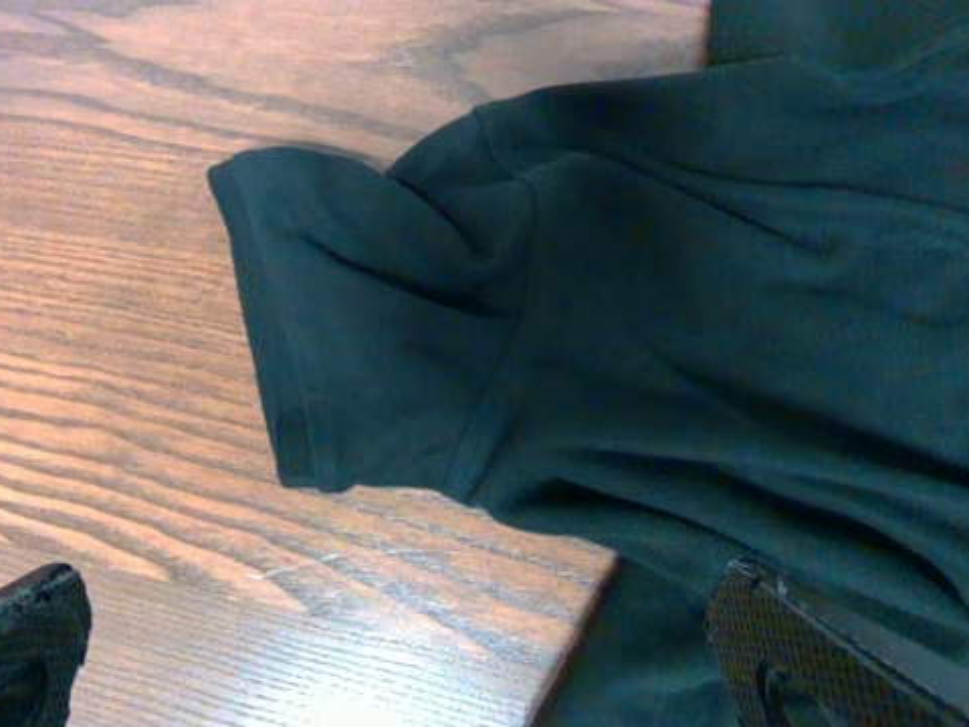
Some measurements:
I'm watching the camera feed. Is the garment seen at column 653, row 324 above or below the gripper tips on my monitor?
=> Above
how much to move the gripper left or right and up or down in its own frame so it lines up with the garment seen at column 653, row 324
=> 10.5 cm to the right; 3.2 cm down
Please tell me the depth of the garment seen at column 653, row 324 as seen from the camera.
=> 27.2 cm
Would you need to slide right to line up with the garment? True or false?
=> True
